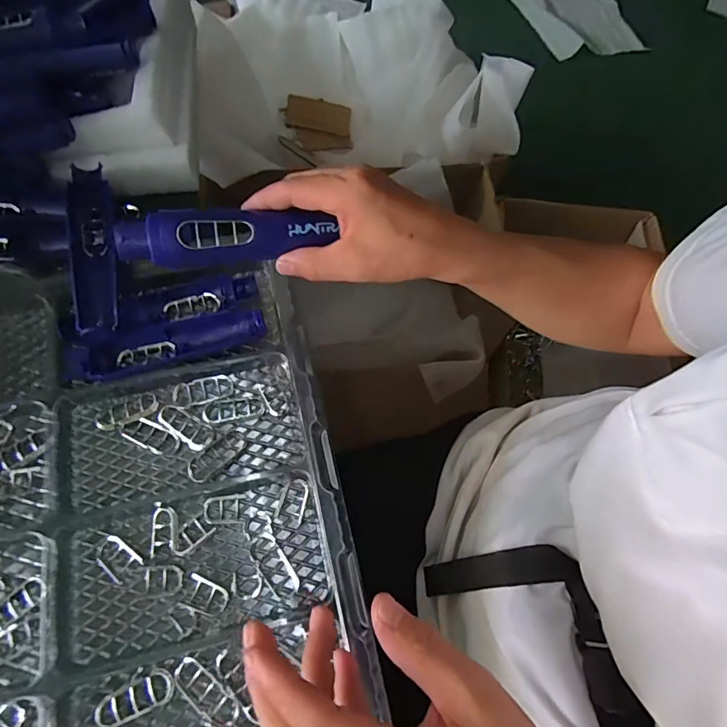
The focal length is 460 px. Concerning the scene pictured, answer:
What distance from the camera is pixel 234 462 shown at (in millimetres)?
384

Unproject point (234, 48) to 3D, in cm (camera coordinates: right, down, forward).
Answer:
(-24.0, -58.3, 84.5)

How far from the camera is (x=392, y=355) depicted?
926 mm

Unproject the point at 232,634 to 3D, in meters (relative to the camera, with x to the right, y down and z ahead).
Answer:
(-0.095, 0.197, 0.335)

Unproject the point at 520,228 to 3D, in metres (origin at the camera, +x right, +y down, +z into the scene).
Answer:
(0.378, -0.325, 1.115)

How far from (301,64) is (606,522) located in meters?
1.116

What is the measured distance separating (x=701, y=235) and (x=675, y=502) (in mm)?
218

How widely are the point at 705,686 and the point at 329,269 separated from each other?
1.061 feet

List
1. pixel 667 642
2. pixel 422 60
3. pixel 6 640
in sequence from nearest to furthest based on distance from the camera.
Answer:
pixel 667 642
pixel 6 640
pixel 422 60

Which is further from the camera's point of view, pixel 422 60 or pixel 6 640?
pixel 422 60

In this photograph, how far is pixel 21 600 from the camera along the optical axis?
0.333m

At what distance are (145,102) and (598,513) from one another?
524 mm

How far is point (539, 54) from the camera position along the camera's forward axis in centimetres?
190.8

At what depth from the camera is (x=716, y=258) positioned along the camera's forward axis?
1.064 feet

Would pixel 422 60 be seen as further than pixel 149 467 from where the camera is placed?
Yes

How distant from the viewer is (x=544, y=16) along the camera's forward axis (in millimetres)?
1872

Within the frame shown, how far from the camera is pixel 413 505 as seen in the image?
478mm

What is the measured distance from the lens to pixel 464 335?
3.019ft

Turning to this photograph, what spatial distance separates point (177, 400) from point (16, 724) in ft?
0.790

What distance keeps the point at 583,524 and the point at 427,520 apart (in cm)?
20.0

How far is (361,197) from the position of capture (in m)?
0.297

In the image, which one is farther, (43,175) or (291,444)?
(43,175)

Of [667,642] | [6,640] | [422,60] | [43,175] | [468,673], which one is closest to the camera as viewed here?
[468,673]
